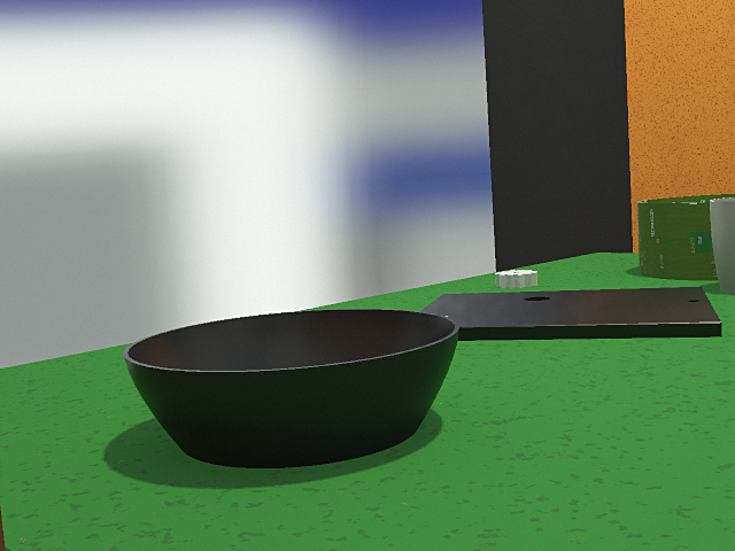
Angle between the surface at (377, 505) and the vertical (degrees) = 90
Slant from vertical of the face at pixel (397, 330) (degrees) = 19
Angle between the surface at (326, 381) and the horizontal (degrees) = 75
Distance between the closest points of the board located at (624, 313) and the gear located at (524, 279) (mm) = 89
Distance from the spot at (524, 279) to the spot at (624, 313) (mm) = 234
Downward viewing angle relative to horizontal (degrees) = 6
